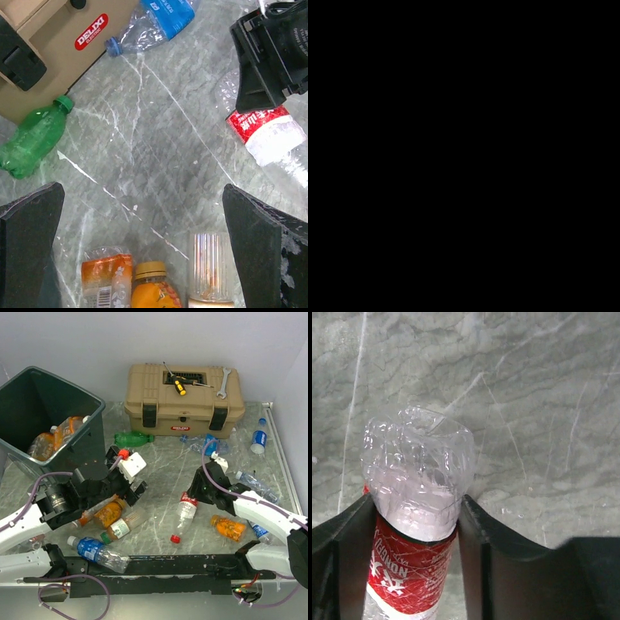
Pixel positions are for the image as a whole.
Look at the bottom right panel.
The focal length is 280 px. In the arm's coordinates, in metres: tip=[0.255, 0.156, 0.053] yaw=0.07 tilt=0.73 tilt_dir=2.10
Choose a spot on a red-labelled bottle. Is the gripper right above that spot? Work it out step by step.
Red-labelled bottle: pixel (418, 466)
Where the gripper would land: (418, 500)
Error right in the image ≈ -0.003 m
Error up in the image ≈ 0.016 m
Image right, in the arm's axes = (cos(yaw), sin(yaw)) = (cos(0.07), sin(0.07)) = (0.998, 0.070)
Image up, in the arm's axes = (-sin(yaw), cos(yaw)) = (-0.070, 0.998)
Move = error right × image right + error up × image up = -0.003 × (0.998, 0.070) + 0.016 × (-0.070, 0.998) = (-0.004, 0.016) m
New position = tip + move = (0.255, 0.156) + (-0.004, 0.016) = (0.251, 0.172) m
Distance to move = √((-0.004)² + 0.016²) = 0.016 m
Lined up (within 0.02 m)? 0.016 < 0.02, so yes
